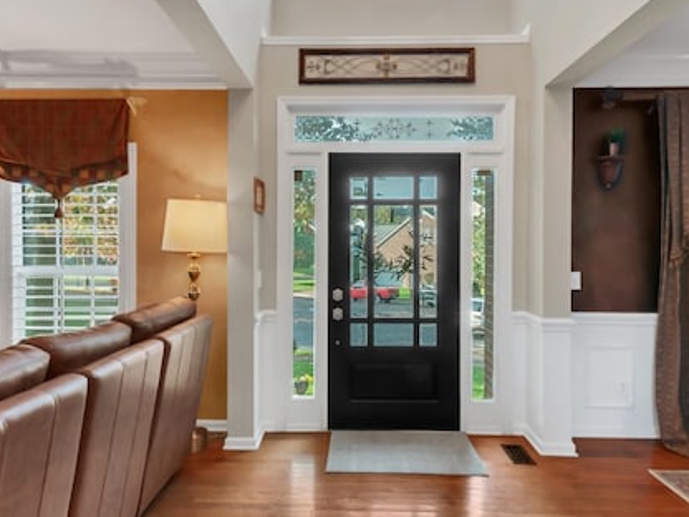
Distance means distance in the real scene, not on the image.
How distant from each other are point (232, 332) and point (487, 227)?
1.98 m

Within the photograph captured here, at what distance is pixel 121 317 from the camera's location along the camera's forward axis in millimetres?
2604

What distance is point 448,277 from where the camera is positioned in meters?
4.07

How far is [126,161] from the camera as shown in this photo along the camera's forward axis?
3942 mm

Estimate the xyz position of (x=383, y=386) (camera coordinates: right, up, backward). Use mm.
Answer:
(279, -941, -4071)

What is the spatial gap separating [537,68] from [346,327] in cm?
222

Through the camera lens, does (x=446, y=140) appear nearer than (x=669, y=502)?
No

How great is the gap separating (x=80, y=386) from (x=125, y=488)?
31.3 inches

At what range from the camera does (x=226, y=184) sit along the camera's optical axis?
4.03m

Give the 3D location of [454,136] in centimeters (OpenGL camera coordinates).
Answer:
(79, 88, -402)

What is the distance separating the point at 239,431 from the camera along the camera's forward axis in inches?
143

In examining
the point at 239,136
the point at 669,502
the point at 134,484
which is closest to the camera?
the point at 134,484

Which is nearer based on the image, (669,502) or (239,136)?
(669,502)

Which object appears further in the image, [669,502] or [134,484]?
[669,502]

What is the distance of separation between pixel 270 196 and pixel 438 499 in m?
2.21

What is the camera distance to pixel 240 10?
3.21 metres

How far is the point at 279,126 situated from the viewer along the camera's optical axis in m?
3.88

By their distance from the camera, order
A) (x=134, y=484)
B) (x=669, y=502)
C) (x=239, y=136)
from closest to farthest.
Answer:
(x=134, y=484), (x=669, y=502), (x=239, y=136)

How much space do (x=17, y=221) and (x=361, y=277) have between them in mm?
2618

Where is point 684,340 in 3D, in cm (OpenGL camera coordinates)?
(234, -56, -392)

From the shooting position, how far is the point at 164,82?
4002 millimetres

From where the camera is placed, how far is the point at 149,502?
9.00 feet

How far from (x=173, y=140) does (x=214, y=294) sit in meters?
1.19
